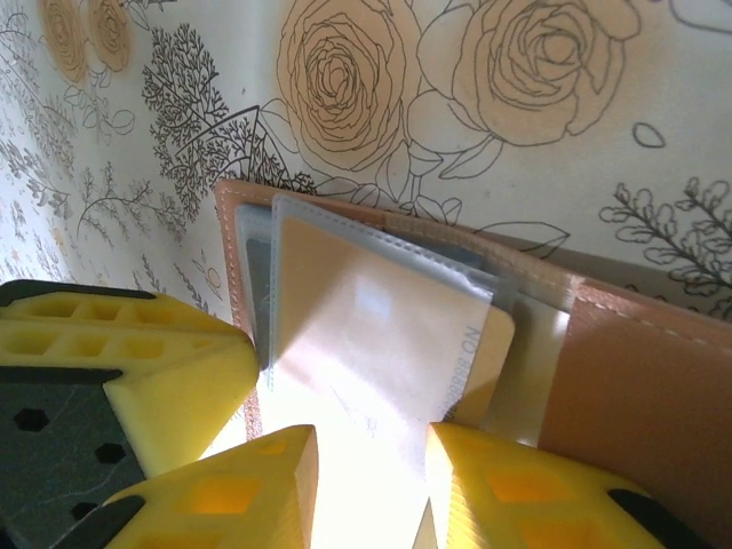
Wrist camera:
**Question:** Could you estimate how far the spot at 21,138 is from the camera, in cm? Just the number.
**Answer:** 25.3

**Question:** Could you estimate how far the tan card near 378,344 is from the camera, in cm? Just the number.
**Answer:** 9.4

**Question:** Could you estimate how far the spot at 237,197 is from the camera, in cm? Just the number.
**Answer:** 12.8

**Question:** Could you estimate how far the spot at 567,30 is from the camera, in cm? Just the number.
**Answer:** 6.4

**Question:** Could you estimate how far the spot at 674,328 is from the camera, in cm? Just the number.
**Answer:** 6.1

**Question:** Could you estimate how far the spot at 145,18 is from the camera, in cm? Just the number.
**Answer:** 13.2

